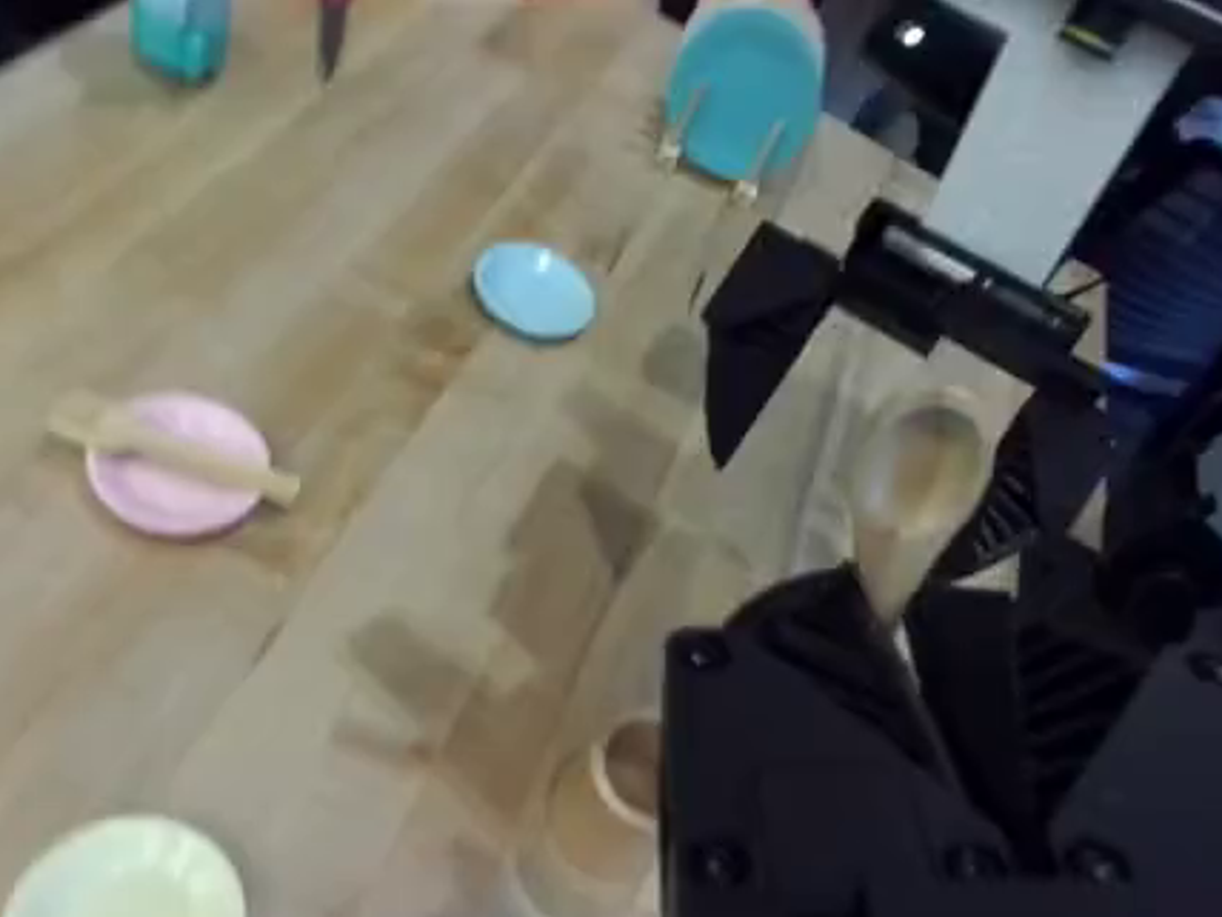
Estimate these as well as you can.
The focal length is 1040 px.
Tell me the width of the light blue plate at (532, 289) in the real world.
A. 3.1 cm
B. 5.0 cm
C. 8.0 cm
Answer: C. 8.0 cm
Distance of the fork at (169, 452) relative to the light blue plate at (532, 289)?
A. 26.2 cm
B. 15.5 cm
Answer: A. 26.2 cm
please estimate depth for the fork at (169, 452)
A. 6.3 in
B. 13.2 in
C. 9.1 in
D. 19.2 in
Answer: D. 19.2 in
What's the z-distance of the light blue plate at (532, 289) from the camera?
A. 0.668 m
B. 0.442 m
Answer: A. 0.668 m
